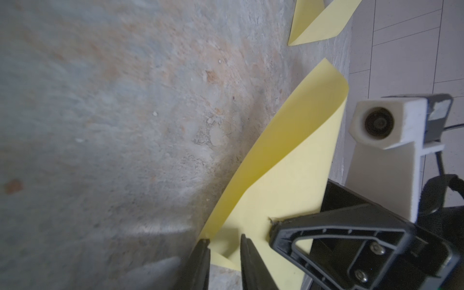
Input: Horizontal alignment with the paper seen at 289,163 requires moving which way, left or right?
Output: right
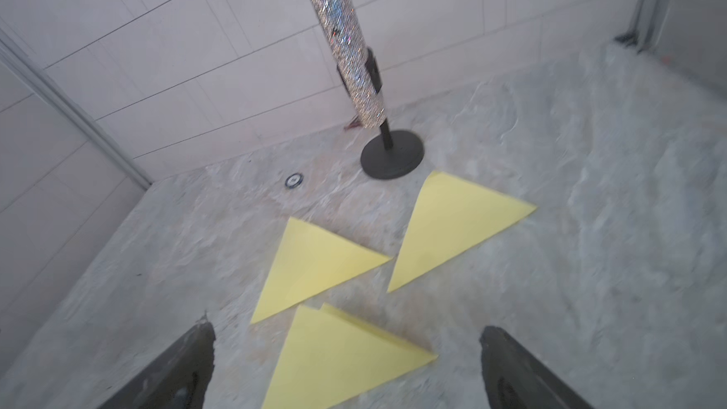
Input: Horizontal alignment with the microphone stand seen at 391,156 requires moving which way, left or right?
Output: right
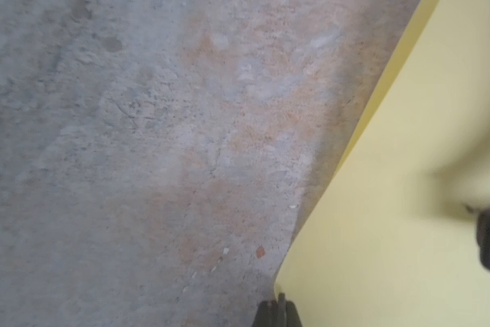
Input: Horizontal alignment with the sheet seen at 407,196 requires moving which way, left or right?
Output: right
